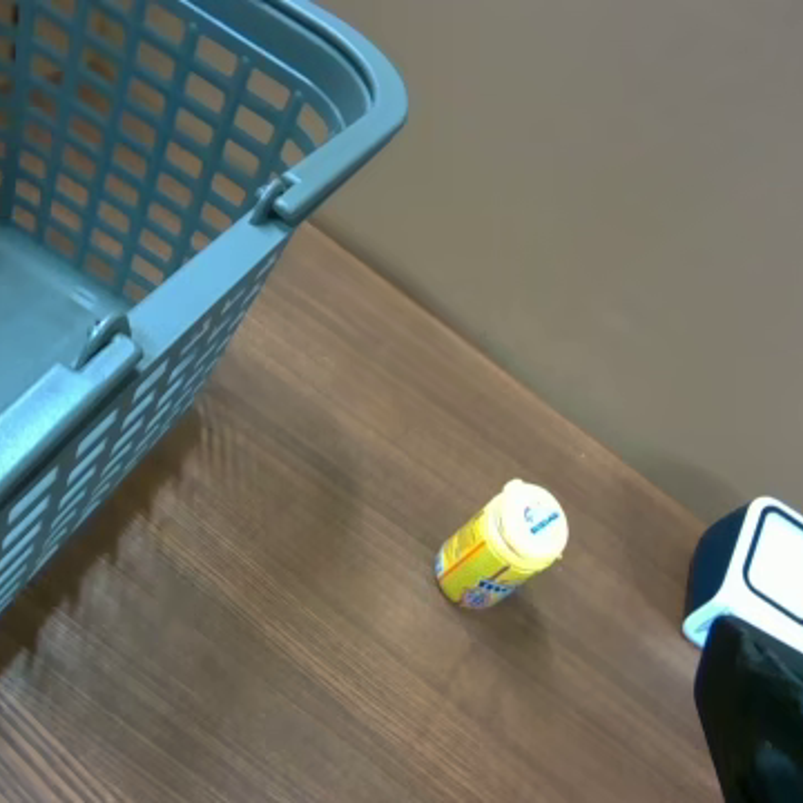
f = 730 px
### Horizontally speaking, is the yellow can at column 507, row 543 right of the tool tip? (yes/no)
yes

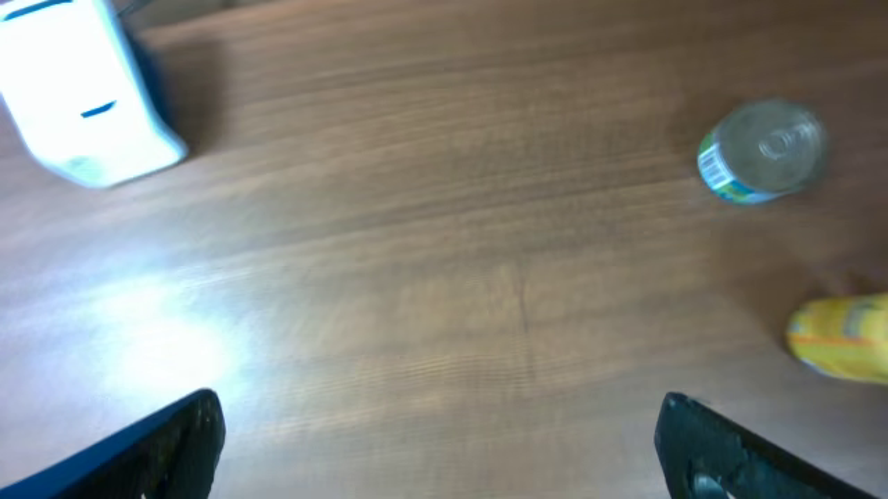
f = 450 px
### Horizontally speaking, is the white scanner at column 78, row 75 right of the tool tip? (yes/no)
no

